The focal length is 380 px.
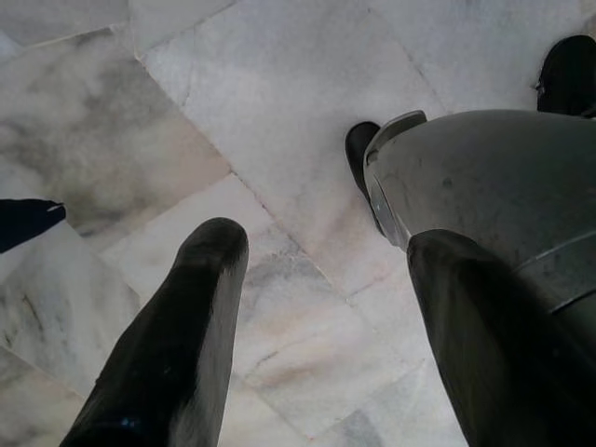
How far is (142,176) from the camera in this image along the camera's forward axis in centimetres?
62.2

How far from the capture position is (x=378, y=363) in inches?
27.38

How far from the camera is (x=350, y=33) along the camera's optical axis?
54.2 centimetres

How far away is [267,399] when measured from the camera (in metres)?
0.73

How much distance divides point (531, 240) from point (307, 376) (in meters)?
0.67

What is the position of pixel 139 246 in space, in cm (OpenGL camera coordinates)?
(-28.7, -3.7, -65.9)

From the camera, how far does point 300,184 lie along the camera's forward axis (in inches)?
23.96

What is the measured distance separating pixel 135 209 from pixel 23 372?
45.5 cm

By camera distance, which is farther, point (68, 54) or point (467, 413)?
point (68, 54)

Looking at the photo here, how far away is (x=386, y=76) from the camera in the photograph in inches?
21.91

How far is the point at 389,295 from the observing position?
65.4cm

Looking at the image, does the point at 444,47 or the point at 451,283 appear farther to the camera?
the point at 444,47

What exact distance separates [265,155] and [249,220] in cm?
11.1

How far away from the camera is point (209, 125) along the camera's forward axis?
1.939 ft

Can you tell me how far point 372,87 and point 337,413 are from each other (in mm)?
596

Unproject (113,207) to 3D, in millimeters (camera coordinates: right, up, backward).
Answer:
(-324, 30, -642)

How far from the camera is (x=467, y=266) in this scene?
0.251ft

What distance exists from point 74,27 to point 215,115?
0.24 m

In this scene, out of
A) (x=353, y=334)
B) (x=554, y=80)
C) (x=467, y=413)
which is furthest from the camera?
(x=353, y=334)

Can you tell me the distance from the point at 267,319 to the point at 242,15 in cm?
49.2

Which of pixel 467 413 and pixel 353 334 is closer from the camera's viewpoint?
pixel 467 413

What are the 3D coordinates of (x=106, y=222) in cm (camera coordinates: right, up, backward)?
(-34.0, 0.5, -65.1)

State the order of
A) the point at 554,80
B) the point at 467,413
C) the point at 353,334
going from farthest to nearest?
1. the point at 353,334
2. the point at 554,80
3. the point at 467,413
